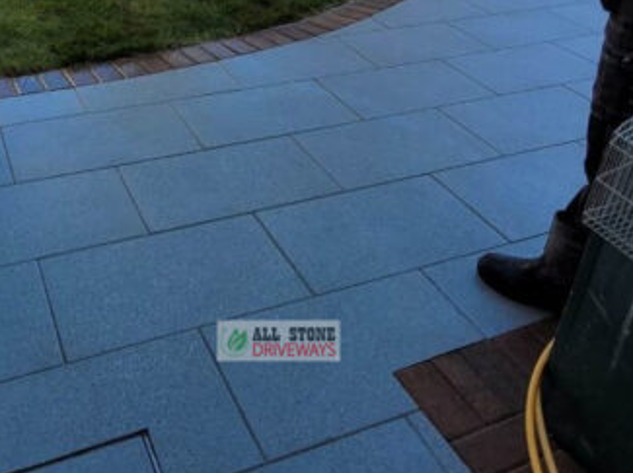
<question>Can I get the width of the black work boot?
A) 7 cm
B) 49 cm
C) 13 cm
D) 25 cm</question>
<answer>C</answer>
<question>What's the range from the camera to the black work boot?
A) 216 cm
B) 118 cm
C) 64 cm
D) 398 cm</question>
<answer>A</answer>
